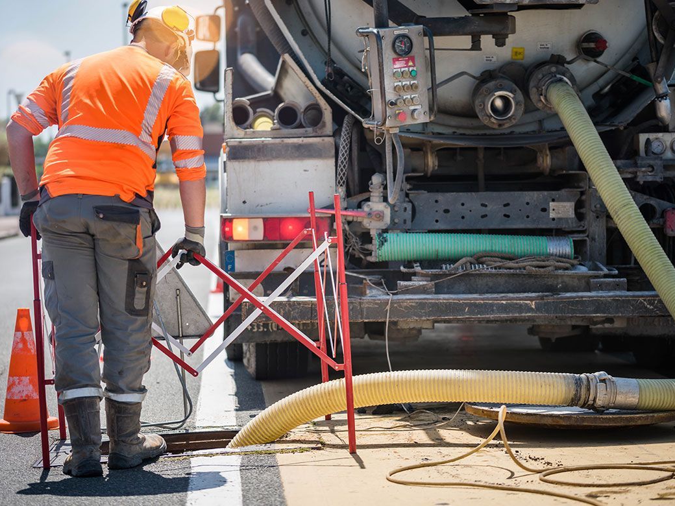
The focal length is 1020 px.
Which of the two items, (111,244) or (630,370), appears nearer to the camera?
(111,244)

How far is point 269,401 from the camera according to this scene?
6147mm

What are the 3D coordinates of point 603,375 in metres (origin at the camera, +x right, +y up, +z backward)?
(1.30, -0.60, -4.97)

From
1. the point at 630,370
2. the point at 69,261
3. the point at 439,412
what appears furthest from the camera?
the point at 630,370

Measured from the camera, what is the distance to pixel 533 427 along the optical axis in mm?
5258

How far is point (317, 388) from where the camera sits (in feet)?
15.8

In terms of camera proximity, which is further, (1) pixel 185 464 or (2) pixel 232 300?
(2) pixel 232 300

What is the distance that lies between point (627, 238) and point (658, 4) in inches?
57.8

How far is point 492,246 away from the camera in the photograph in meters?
6.16

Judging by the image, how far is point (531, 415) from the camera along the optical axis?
15.8 feet

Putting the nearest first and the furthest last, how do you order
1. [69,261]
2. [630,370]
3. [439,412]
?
[69,261]
[439,412]
[630,370]

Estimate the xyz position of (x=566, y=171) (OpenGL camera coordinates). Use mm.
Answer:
(1452, 515, -6440)

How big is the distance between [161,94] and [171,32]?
0.42m

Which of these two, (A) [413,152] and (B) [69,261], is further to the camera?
(A) [413,152]

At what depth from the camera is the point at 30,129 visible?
4.68 meters

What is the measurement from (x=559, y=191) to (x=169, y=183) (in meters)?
60.9

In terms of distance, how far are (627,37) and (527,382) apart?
272 centimetres

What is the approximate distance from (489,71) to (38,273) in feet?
9.92

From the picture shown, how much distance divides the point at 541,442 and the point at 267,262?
2.19 metres

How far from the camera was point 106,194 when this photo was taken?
447 cm

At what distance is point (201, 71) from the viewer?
28.2ft

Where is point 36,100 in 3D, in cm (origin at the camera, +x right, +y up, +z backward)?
(-139, 70, -469)

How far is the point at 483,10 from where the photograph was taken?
18.9 feet
